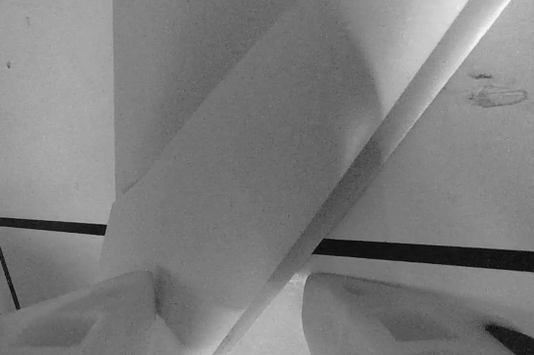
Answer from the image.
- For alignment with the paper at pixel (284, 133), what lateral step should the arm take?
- 0.009 m to the right
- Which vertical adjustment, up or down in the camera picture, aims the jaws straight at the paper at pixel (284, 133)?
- up
